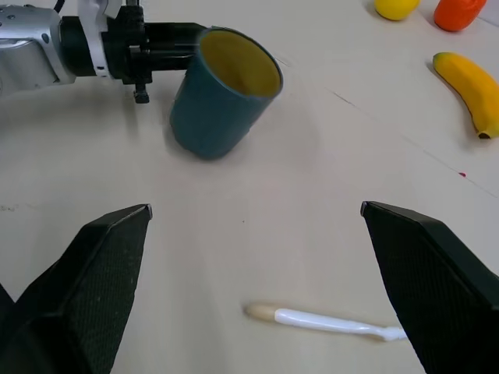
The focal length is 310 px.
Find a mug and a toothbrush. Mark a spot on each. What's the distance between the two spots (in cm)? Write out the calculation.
Mug: at (221, 93), depth ≈ 23.4 cm
Toothbrush: at (328, 321), depth ≈ 25.7 cm
Gap in the image plane ≈ 20.4 cm
Depth gap = 25.7 - 23.4 = 2.3 cm
Straight-line distance = √(gap in the image plane² + depth gap²) = √(20.4² + 2.3²) = 20.5 cm
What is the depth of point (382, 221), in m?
0.09
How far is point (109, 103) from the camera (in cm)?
31.7
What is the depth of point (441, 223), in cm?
7.4
